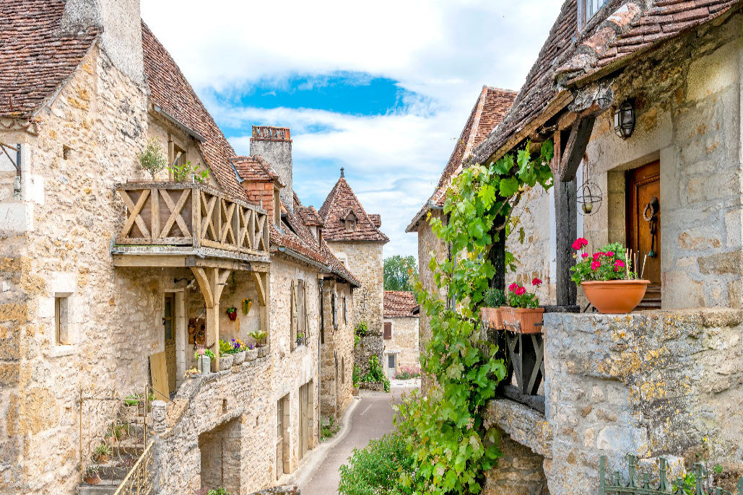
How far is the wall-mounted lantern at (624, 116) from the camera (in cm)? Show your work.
Endpoints: (625, 101), (625, 138)
Physical size ≈ 34.1 cm
Apparent size = 138 − 101 = 37 px
Focal length ≈ 510 px
Distance from the camera = focal length × physical size / apparent size = 510 × 34.1 / 37 = 470.0 cm
